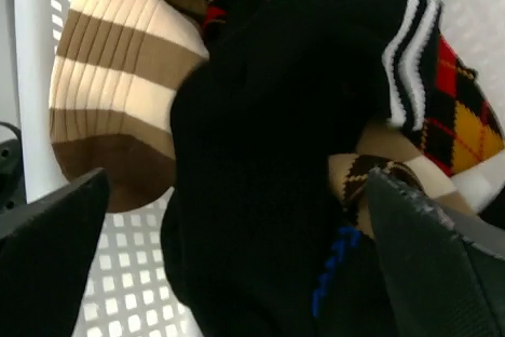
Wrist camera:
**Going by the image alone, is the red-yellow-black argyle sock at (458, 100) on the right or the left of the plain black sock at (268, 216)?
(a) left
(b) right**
(b) right

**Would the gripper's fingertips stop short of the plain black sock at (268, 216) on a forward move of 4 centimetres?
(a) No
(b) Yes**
(a) No

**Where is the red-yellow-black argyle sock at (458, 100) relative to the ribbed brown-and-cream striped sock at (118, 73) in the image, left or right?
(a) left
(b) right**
(b) right

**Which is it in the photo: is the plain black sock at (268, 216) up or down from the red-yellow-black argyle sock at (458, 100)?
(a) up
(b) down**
(b) down

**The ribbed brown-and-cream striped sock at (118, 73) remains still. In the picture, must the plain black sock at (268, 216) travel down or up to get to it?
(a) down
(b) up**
(b) up

